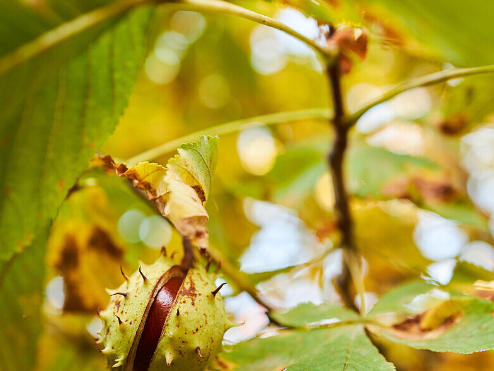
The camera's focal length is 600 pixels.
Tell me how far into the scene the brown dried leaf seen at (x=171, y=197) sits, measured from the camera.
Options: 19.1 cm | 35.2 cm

19.1 cm

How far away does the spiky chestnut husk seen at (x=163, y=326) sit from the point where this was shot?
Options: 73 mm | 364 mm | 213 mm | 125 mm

213 mm

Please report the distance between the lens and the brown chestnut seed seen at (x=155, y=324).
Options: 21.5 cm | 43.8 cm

21.5 cm

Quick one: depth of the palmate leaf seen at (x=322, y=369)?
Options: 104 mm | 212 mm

212 mm

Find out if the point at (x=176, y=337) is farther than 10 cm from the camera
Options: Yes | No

Yes

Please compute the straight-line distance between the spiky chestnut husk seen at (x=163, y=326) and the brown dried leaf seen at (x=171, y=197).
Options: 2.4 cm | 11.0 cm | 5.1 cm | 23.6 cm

5.1 cm

